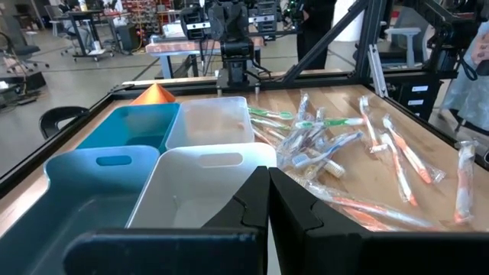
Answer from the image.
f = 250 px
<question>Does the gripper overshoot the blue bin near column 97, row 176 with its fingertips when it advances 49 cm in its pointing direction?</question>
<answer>yes</answer>
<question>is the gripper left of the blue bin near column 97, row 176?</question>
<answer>no</answer>
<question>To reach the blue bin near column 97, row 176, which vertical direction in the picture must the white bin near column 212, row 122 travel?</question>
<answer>down</answer>
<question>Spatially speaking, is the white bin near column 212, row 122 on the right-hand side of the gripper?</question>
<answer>no</answer>
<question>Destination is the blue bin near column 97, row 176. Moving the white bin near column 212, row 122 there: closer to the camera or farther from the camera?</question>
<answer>closer</answer>
